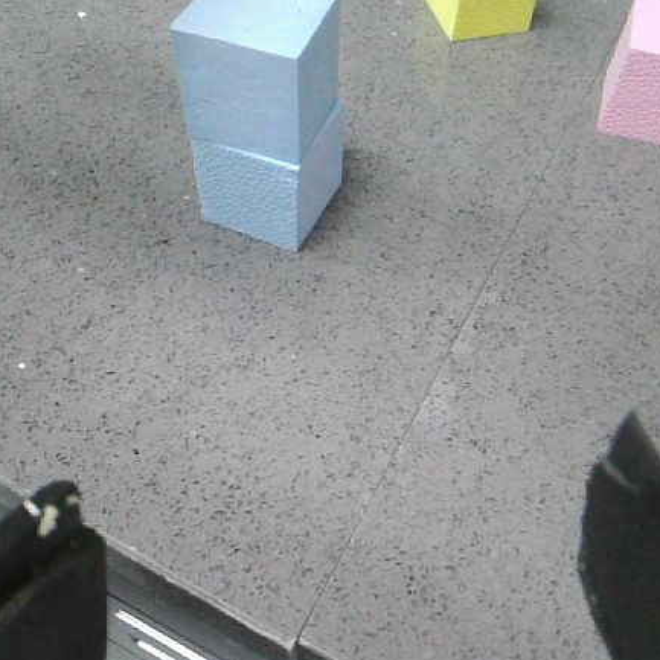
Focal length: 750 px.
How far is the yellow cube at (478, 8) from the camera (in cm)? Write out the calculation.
Actual size ~ 7.1 cm
Edges: (432, 8), (534, 8)
Size in the image = 534 - 432 = 102 px
Distance from the camera = focal length * actual size / size in the image = 750 * 7.1 / 102 = 52.2 cm
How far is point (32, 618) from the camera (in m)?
0.094
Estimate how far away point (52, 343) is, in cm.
36.8
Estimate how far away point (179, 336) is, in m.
0.373
